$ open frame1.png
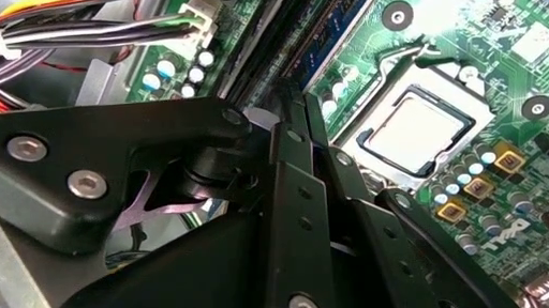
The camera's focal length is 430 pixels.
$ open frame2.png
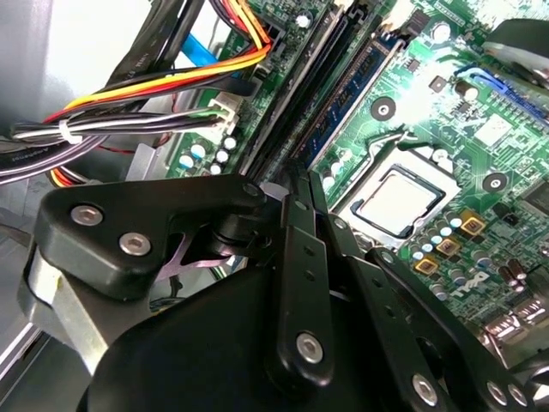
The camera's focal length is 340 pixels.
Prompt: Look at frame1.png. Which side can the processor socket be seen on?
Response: Right

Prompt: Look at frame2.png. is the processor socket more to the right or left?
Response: Right

